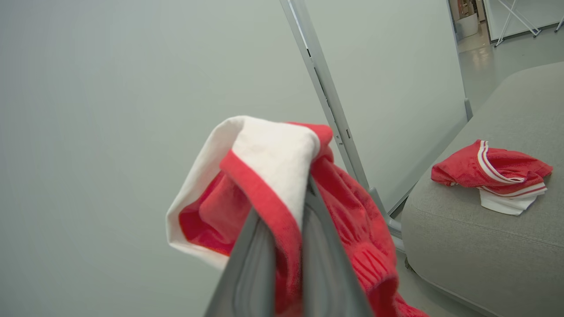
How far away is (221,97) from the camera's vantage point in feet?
1.790

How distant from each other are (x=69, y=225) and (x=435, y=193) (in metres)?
0.820

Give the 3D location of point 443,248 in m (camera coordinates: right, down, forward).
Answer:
(0.369, 0.224, 0.479)

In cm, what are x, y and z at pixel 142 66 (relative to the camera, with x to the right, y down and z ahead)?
(-29.9, -18.3, 44.9)

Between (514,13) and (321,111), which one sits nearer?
(321,111)

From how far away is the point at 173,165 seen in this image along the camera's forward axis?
49.6cm

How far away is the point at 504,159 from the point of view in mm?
408

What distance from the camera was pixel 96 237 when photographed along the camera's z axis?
42.8 centimetres

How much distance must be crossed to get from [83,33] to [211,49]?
0.250 m

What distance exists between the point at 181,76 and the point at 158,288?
0.502 meters

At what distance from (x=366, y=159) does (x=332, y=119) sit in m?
0.224

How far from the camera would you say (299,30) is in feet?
2.148

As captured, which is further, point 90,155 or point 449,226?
point 449,226

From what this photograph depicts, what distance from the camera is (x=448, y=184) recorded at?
1.681 feet

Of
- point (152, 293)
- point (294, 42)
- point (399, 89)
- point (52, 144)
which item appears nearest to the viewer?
point (52, 144)

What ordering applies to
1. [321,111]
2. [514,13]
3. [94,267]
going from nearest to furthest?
[94,267], [321,111], [514,13]

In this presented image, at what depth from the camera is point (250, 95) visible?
1.919 feet

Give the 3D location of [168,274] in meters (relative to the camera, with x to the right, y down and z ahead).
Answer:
(-0.275, 0.296, 0.502)

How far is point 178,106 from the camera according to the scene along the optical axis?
0.493 metres

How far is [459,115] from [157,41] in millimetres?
1478

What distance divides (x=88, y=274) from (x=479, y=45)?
527.9 centimetres

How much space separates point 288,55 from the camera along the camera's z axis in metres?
0.640

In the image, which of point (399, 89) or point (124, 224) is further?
point (399, 89)
